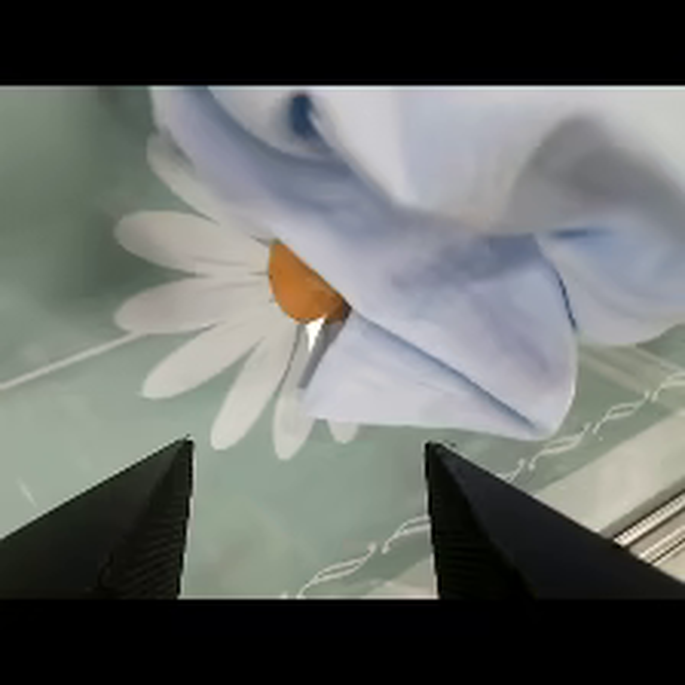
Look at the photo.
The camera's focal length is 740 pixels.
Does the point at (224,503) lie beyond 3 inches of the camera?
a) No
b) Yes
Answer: b)
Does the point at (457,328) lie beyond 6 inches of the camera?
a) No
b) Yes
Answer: b)
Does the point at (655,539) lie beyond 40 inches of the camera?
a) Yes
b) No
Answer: b)
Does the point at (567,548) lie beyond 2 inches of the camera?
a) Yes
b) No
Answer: a)
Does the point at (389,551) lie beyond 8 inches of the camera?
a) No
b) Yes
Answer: b)
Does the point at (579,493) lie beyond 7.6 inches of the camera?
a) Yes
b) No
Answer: a)
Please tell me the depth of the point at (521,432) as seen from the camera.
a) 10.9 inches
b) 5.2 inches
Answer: a)
